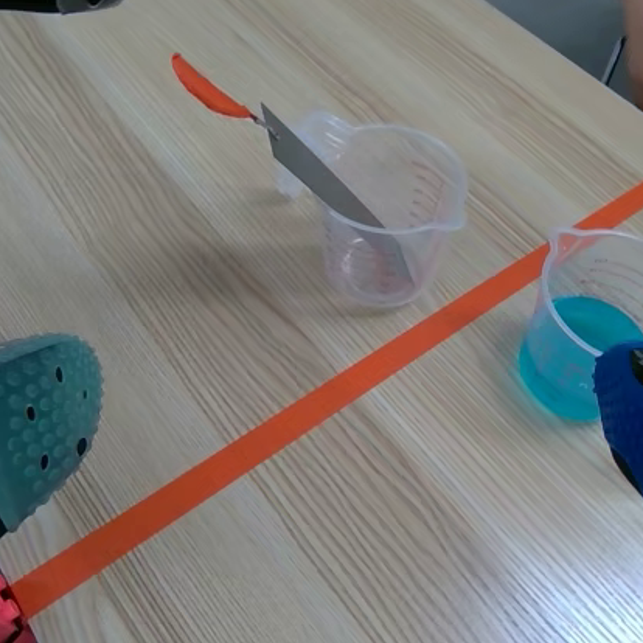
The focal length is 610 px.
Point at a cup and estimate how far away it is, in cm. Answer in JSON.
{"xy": [412, 180], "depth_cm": 40.2}
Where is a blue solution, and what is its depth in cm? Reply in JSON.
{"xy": [604, 326], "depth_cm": 38.9}
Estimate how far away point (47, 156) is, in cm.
44.5
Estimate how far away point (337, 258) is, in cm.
37.4
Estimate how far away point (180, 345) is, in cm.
37.6
